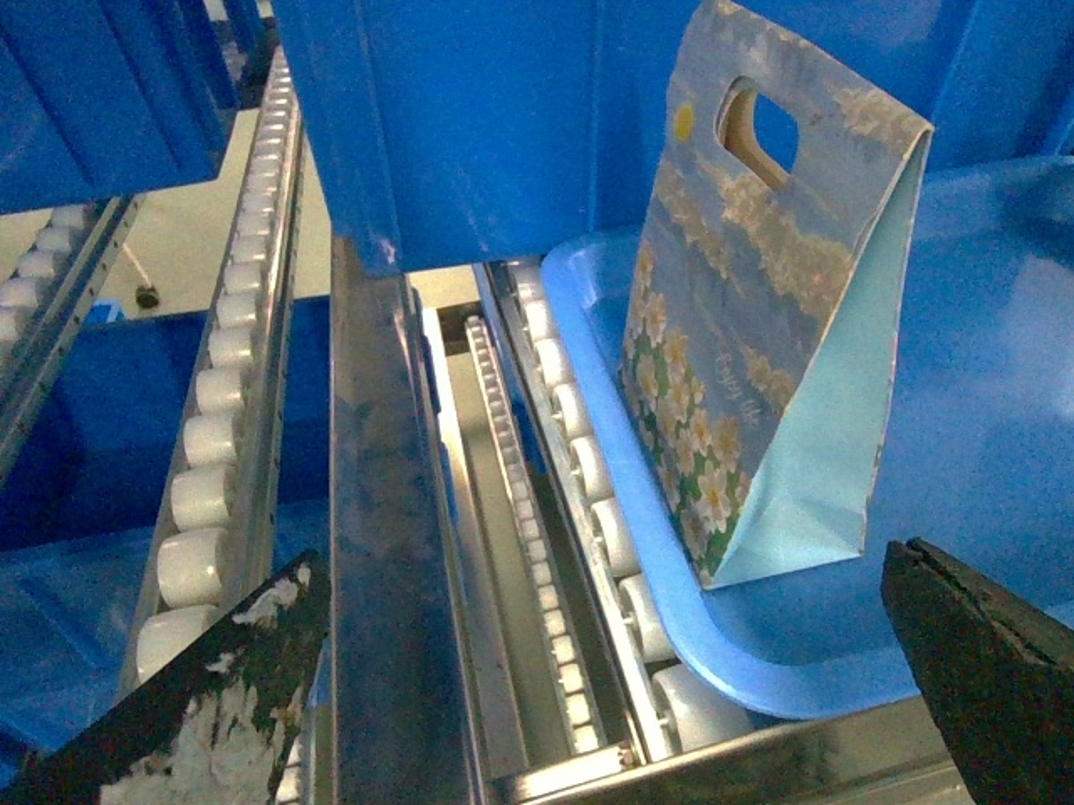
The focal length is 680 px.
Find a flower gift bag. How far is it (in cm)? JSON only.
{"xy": [766, 294], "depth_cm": 18.3}
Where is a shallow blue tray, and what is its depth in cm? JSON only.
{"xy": [975, 482], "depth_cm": 26.7}
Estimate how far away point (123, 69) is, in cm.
45.5
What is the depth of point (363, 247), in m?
0.34
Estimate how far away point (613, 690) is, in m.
0.23
